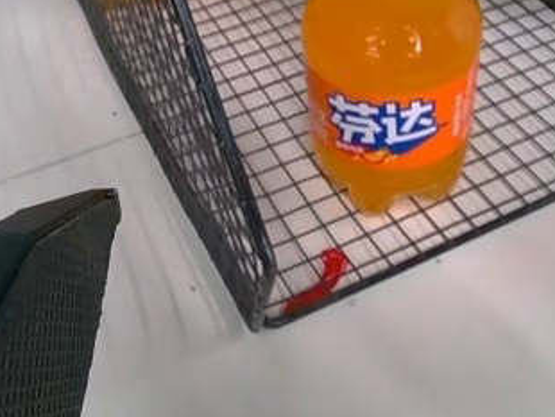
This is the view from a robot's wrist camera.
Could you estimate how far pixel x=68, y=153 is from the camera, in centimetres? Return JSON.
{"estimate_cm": 31.4}
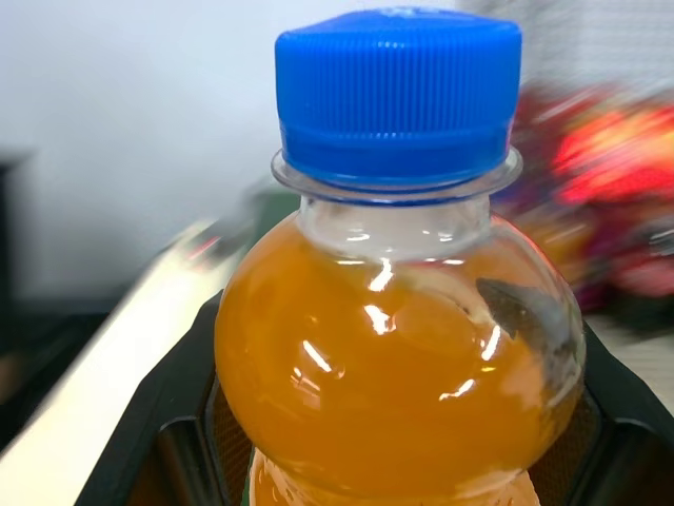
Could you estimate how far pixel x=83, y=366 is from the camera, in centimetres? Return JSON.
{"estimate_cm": 39.9}
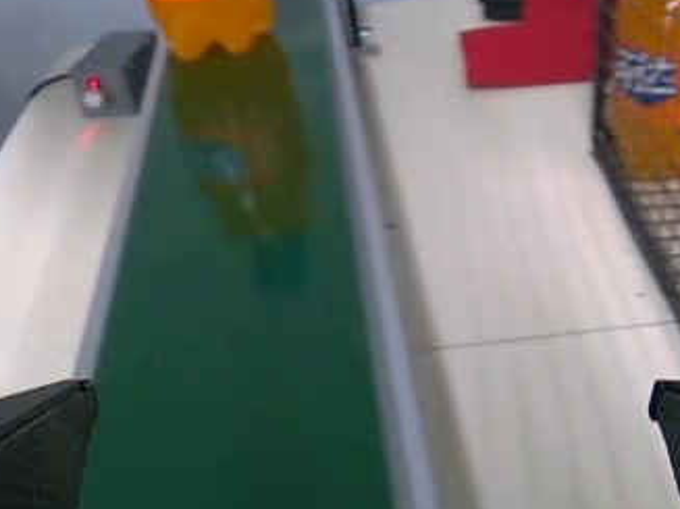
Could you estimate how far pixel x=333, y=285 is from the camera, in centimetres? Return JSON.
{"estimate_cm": 24.4}
